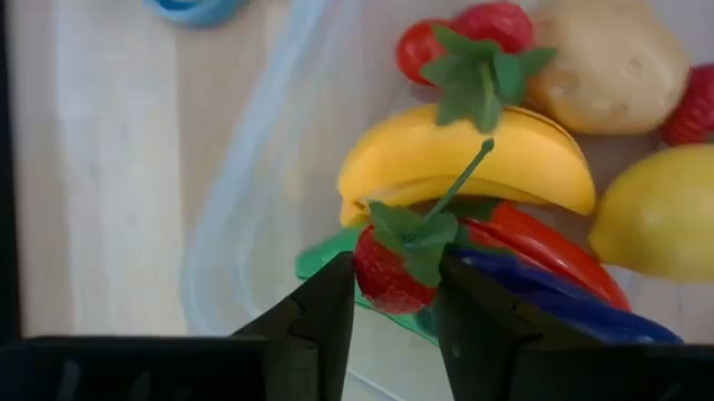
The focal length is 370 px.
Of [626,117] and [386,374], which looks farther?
[386,374]

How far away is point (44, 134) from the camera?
0.618ft

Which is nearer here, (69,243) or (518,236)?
(518,236)

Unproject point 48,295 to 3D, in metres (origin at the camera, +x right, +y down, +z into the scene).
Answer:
(-0.156, 0.048, 0.184)

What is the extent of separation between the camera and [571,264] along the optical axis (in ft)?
0.369

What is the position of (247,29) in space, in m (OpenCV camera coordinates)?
(-0.051, -0.079, 0.169)

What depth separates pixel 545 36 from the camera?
0.115 meters

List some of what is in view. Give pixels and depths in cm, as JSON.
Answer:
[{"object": "small red strawberry", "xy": [391, 273], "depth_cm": 9.1}, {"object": "yellow banana", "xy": [470, 156], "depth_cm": 11.7}]

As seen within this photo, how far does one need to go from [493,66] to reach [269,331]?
9.5 centimetres

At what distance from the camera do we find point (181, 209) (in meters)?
0.175

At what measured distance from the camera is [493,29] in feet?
0.349

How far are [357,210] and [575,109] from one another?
0.080 meters

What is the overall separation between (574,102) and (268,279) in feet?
0.455

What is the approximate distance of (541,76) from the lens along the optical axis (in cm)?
11.6

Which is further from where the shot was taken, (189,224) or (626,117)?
(189,224)

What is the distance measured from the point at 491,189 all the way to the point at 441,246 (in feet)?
0.114

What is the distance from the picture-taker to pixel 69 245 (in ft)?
0.601

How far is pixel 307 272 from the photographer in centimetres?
13.4
